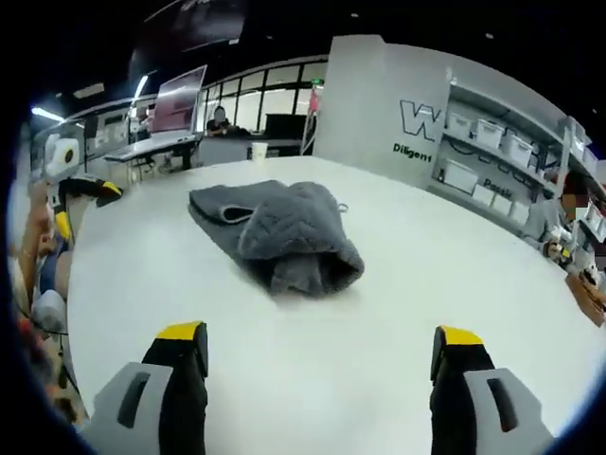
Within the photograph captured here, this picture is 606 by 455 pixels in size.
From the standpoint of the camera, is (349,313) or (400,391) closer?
(400,391)

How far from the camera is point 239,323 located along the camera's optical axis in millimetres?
165

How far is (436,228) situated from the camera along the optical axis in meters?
0.450

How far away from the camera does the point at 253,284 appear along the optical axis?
0.212 m

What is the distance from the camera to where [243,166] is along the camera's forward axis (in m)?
0.715

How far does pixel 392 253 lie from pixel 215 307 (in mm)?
270

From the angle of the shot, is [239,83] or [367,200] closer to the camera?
[367,200]

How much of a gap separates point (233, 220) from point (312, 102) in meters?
2.677

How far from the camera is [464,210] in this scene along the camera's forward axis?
73.1cm

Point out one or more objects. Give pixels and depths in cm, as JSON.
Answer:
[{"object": "towel", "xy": [284, 234], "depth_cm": 19.6}]

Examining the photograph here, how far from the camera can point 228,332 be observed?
154 millimetres

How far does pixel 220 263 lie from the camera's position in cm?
23.1

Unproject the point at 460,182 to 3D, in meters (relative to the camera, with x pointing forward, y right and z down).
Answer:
(1.676, 1.568, -0.585)

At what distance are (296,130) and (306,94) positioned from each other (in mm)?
860

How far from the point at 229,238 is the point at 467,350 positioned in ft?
0.932

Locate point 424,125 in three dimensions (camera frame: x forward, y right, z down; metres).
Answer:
(1.955, 1.383, -1.397)

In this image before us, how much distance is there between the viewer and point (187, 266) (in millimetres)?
213

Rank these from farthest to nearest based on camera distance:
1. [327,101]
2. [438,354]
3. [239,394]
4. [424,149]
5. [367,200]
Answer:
[327,101] > [424,149] > [367,200] > [239,394] > [438,354]
